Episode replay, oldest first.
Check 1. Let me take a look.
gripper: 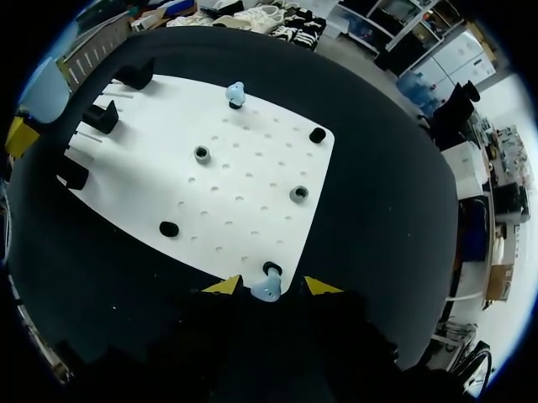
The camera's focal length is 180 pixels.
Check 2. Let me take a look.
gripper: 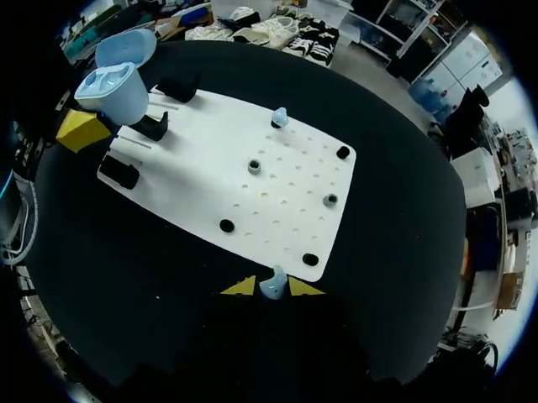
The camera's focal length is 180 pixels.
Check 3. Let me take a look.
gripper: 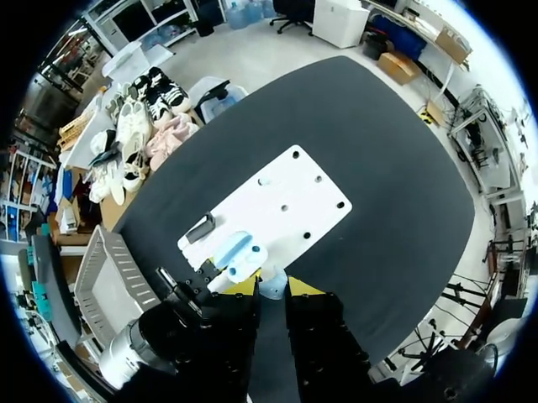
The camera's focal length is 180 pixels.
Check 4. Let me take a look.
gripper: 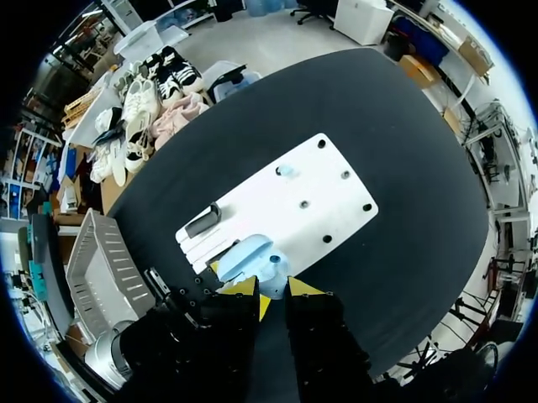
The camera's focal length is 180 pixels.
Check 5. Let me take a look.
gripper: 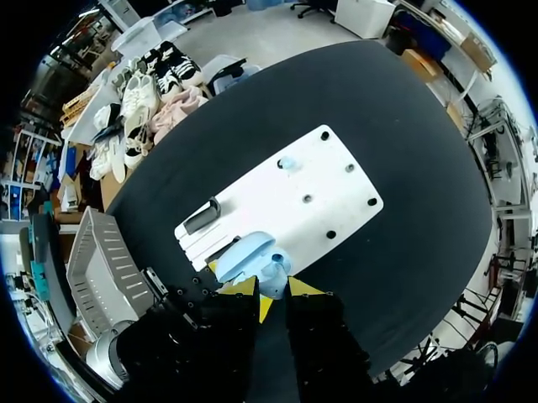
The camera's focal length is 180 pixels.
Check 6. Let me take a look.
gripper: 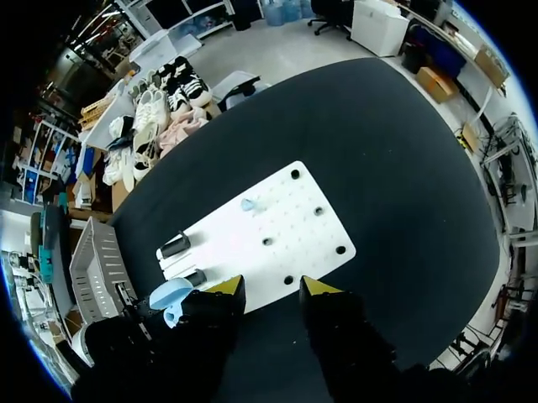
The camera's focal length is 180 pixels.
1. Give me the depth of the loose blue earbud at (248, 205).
8.7 inches
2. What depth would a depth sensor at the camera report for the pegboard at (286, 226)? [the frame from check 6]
9.5 inches
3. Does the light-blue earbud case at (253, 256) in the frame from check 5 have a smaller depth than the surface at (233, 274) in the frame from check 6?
yes
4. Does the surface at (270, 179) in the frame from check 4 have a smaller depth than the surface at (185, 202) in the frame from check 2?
no
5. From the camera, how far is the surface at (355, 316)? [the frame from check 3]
11.0 inches
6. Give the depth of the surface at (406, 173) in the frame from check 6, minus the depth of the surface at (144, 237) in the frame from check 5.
-1.6 inches
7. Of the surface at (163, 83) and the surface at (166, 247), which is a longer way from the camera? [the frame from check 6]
the surface at (163, 83)
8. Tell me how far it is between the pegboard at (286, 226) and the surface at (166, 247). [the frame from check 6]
7.4 inches
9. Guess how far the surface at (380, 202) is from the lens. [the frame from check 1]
6.8 inches
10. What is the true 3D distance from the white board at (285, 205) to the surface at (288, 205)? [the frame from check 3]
0.3 inches
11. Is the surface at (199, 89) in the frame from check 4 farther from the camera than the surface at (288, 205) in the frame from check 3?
yes
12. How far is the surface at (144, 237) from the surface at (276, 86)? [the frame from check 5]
14.6 inches
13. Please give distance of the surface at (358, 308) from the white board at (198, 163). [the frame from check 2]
9.3 inches
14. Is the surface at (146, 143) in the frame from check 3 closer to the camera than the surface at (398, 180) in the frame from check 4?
no
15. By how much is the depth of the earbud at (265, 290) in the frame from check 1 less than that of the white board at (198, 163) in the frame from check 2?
2.6 inches
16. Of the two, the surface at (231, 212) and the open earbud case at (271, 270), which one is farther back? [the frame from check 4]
the surface at (231, 212)
